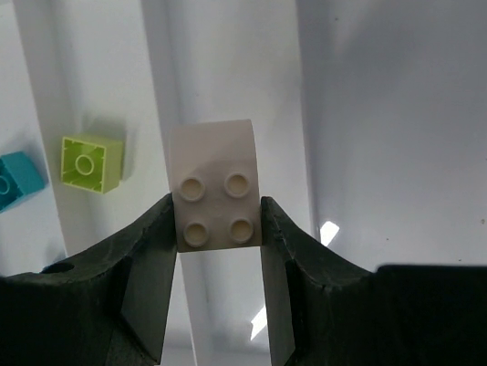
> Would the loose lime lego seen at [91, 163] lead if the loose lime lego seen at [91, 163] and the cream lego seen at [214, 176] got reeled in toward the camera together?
no
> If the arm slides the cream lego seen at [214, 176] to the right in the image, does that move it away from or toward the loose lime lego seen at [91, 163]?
away from
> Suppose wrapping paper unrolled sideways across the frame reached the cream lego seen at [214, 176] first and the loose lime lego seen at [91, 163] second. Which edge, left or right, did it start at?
right
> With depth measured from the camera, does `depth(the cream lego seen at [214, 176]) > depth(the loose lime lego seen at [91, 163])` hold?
no
